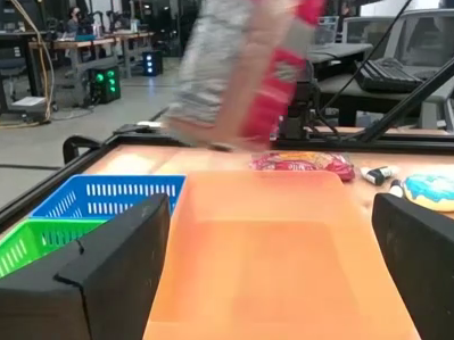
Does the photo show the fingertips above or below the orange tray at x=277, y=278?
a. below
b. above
b
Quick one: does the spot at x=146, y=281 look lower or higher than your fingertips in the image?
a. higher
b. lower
b
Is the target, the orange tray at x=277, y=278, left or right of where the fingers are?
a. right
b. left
a
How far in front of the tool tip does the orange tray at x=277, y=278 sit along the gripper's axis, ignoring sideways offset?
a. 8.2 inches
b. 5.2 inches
a
